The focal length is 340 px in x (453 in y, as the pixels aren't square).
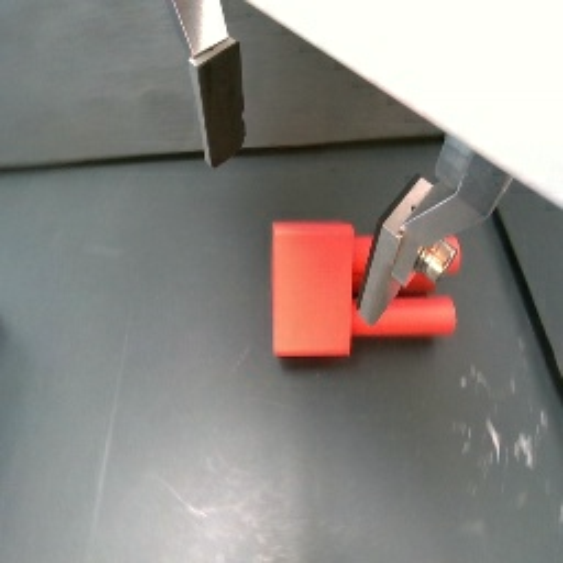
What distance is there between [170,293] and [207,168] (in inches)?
3.62

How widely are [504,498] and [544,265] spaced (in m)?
0.107

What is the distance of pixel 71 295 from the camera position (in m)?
0.232

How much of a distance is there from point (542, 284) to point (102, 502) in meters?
0.263

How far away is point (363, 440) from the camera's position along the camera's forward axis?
7.18 inches

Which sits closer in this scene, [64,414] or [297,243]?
[297,243]

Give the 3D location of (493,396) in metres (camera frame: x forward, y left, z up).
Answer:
(0.189, -0.122, -0.048)

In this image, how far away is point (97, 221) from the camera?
26.1 cm

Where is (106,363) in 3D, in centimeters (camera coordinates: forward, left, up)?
(20.9, 10.3, -3.8)

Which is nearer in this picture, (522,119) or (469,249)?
(522,119)

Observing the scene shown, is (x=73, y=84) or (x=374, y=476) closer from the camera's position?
(x=374, y=476)

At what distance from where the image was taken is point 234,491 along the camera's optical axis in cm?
17.5

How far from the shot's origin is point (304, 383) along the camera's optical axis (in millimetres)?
198

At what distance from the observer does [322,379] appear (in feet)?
0.650

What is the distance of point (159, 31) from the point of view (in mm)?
260

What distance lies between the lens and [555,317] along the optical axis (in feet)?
0.630

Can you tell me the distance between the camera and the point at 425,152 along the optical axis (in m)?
0.275

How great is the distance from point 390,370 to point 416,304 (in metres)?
0.033

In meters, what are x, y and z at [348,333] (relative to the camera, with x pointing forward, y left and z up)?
(0.181, -0.039, -0.020)

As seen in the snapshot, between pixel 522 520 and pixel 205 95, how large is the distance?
206 mm

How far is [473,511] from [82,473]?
20.1 cm

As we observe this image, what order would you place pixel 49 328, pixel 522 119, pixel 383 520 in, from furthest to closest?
pixel 49 328
pixel 383 520
pixel 522 119

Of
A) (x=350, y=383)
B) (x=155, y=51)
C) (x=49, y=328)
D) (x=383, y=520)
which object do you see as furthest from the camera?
(x=155, y=51)
